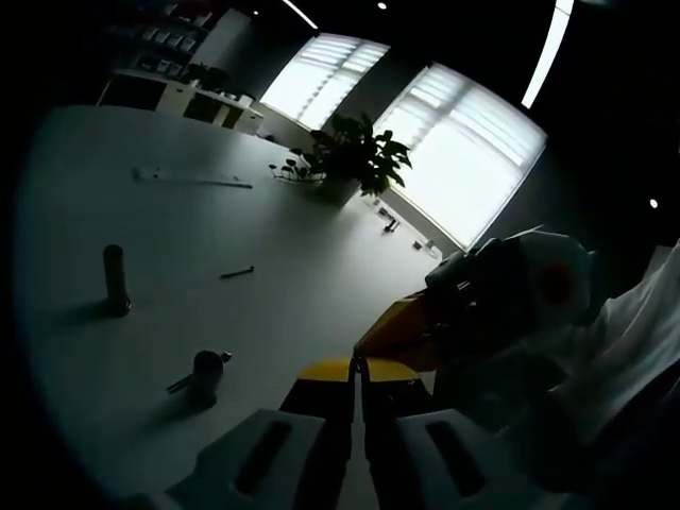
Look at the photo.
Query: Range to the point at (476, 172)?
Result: It's 2.018 metres away.
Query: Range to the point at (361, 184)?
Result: It's 0.756 metres away.
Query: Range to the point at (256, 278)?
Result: It's 0.281 metres away.
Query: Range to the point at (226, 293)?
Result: It's 0.228 metres away.
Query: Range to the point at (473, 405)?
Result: It's 0.257 metres away.
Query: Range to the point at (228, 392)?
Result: It's 0.145 metres away.
